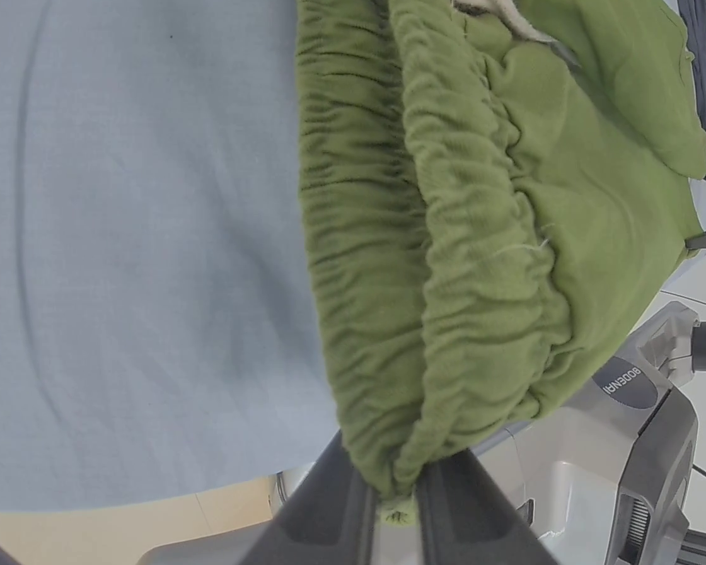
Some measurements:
What's the range from the camera to pixel (246, 236)?
roughly 0.102 m
How far does pixel (174, 48) lie from the point of view of this shot?
roughly 0.077 m
Which is the more faraway one, pixel (621, 497) or pixel (166, 444)?
pixel (621, 497)
